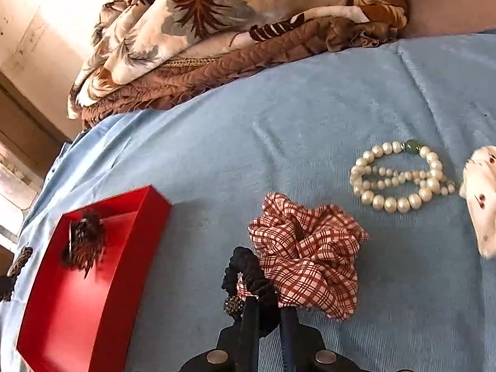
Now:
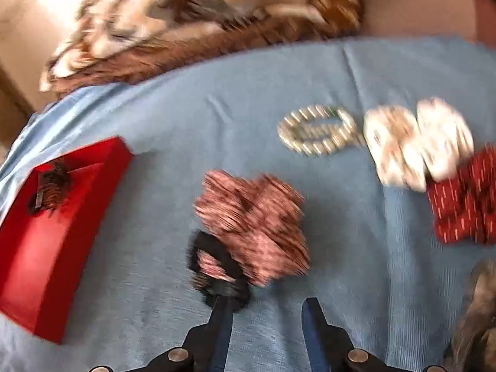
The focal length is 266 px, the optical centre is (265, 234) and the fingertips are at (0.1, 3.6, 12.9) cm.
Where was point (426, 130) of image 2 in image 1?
out of view
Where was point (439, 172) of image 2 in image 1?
out of view
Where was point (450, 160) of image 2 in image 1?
out of view
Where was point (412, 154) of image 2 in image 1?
out of view
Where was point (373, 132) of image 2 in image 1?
[476, 194]
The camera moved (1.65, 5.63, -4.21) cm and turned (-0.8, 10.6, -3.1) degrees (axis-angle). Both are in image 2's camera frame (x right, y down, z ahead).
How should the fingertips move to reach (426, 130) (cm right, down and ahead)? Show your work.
Same point in image 1: out of view, so can't triangulate
Estimated depth ≈ 15.4 cm
Right of the camera ≈ 11.5 cm
Down from the camera ≈ -7.4 cm
From the fingertips = (right, down, depth) − fingertips = (11.5, -7.4, 15.4) − (0.1, 3.6, 12.9) = (11.4, -11.0, 2.5) cm
If I closed now, would that point be between the fingertips? no
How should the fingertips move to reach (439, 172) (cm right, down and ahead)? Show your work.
Same point in image 1: out of view, so can't triangulate
Estimated depth ≈ 14.8 cm
Right of the camera ≈ 11.7 cm
Down from the camera ≈ -4.2 cm
From the fingertips = (right, down, depth) − fingertips = (11.7, -4.2, 14.8) − (0.1, 3.6, 12.9) = (11.6, -7.8, 1.9) cm
If I closed now, would that point be between the fingertips? no
